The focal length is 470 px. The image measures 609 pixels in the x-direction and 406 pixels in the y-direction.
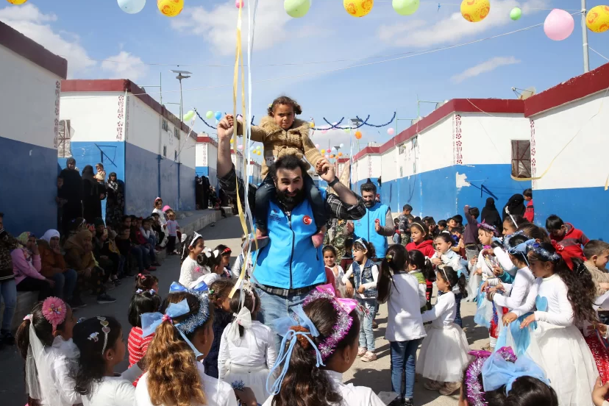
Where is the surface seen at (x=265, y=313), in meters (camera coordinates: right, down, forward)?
(-0.24, 0.68, 2.89)

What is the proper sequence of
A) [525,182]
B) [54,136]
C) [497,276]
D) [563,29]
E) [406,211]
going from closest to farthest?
[497,276]
[563,29]
[54,136]
[406,211]
[525,182]

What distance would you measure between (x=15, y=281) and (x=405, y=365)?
15.1 ft

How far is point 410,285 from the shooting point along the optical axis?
12.7 feet

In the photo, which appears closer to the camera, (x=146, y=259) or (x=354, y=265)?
(x=354, y=265)

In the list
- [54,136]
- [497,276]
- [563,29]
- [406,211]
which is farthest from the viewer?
[406,211]

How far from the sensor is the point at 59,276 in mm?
6272

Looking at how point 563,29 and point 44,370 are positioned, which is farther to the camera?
point 563,29

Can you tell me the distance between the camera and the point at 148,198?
15308mm

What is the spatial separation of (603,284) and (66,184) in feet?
30.0

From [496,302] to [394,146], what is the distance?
19.7 metres

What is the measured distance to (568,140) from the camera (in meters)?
7.89

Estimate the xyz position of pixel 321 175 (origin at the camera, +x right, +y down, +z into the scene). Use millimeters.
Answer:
(90, -155, 2655)

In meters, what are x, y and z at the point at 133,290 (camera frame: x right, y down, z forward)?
(-2.80, 1.43, 7.61)

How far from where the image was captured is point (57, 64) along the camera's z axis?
886 cm

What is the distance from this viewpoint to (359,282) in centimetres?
515

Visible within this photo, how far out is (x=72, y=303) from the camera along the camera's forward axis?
674 centimetres

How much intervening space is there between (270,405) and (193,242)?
3.66 m

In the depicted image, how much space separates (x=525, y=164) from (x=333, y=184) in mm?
12983

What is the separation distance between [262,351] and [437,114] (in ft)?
45.5

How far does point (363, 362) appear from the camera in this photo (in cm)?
477

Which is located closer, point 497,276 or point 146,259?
point 497,276

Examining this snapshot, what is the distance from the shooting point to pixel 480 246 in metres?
8.24
